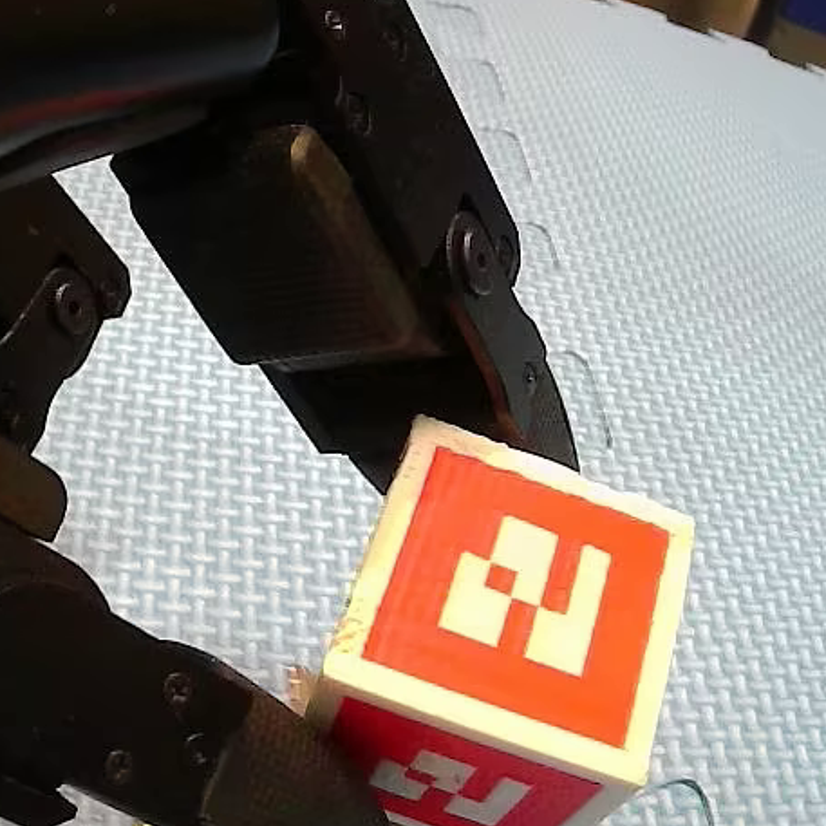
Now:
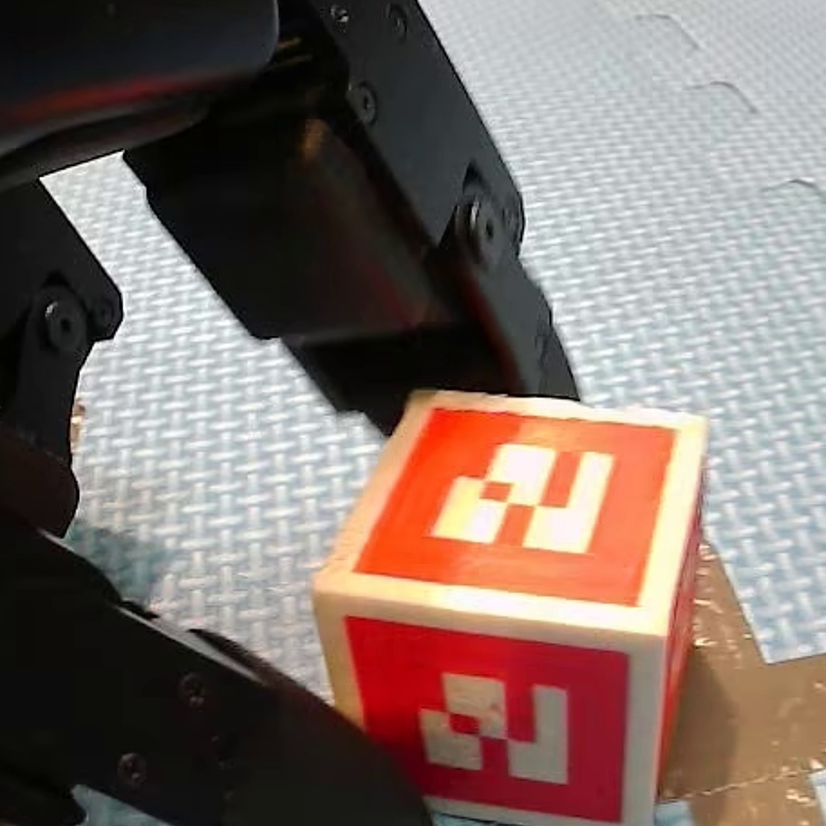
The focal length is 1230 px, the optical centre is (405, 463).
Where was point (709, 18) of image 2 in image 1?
[555, 145]
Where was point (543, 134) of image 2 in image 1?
hidden
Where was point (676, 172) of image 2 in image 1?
hidden
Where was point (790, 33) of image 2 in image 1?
[627, 183]
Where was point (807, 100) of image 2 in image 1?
[615, 260]
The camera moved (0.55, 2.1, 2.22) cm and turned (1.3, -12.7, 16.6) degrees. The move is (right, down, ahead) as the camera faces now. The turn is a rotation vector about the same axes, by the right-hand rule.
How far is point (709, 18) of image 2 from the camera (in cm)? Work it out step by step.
Same point in image 1: (555, 145)
Lens distortion: too large to triangulate
Depth by eye ≈ 32.4 cm
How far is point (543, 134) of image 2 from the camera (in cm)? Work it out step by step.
Same point in image 1: hidden, so can't triangulate
Depth by eye ≈ 26.7 cm
